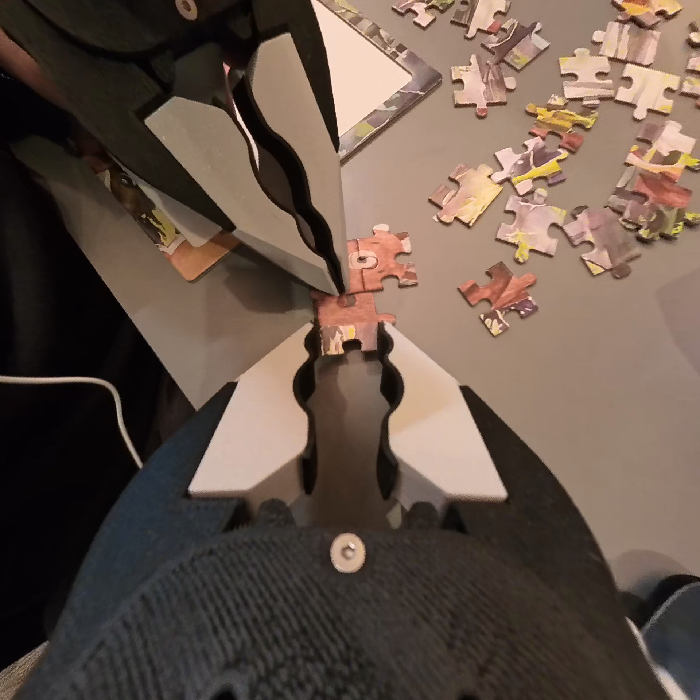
### Give me the range from the camera to the surface at <518, 92>. Measure in centimetres. A rough figure will do. Answer in JSON.
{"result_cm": 20}

### i need the depth for the surface at <27, 104>
Measure in centimetres. A rough figure will do. Answer in JSON.
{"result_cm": 20}

### How much distance separates the camera from the surface at <174, 295>? Measure in centimetres. A rough figure will do. Answer in JSON.
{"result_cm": 17}

### Is it the surface at <279, 471> or the surface at <399, 68> that's farther from the camera? Answer in JSON.
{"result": "surface at <399, 68>"}

### So how far away from us is the surface at <668, 292> in this picture? Measure in centimetres. A rough figure will do. Answer in JSON.
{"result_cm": 16}

### Find the distance between the surface at <611, 479> and the camera. Measure in centimetres. A rough figure will do. Answer in JSON.
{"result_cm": 14}

### distance the surface at <174, 295> and the surface at <668, 292>
Measure in centimetres. A rough figure will do. Answer in JSON.
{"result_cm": 28}

